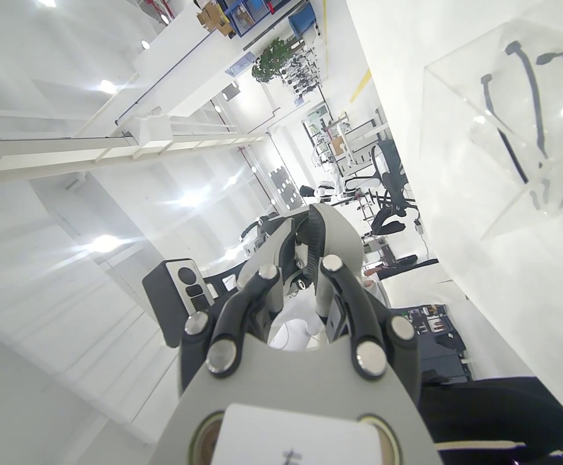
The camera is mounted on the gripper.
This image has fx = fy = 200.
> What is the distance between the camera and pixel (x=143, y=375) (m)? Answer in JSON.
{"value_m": 3.71}
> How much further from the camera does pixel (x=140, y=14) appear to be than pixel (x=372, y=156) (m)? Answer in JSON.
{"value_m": 1.75}
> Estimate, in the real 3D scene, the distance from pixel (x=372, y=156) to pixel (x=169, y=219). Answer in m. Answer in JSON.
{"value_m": 4.96}
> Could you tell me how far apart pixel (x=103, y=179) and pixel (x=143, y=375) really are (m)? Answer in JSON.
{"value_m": 4.26}
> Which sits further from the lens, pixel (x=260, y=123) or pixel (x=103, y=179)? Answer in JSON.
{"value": "pixel (x=260, y=123)"}
